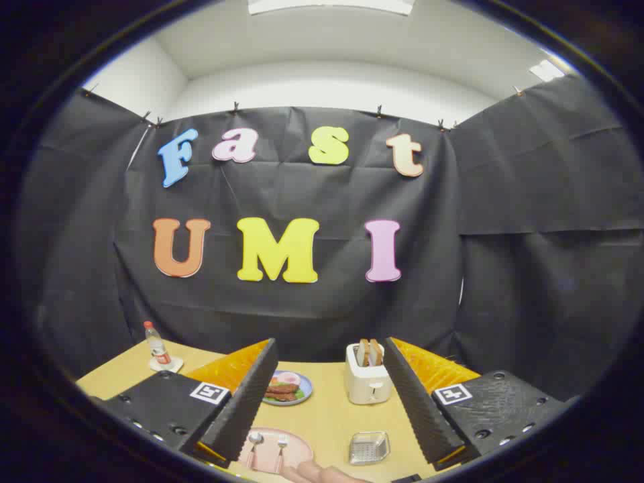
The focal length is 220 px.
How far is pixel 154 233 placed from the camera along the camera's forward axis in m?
0.80

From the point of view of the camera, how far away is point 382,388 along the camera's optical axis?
1.381 feet

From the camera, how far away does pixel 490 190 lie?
69.1 cm

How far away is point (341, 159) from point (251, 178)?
0.41 metres

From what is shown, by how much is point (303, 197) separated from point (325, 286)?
433mm

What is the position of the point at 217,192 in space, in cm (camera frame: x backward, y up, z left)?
(-85.0, 24.9, 46.5)

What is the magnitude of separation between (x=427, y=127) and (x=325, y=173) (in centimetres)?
69.7

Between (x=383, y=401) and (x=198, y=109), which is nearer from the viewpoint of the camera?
(x=383, y=401)

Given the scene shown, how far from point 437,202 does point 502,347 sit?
2.725 feet

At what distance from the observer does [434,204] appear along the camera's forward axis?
3.012 feet

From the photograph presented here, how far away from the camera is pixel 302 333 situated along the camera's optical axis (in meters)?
0.84

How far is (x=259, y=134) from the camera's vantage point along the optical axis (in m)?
0.88

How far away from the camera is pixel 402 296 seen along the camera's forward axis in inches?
35.89

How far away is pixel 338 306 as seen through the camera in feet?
2.84

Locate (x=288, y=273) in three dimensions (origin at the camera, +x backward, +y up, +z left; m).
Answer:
(-0.864, -0.147, 0.139)

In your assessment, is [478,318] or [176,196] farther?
[176,196]

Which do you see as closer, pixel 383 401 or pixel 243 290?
pixel 383 401
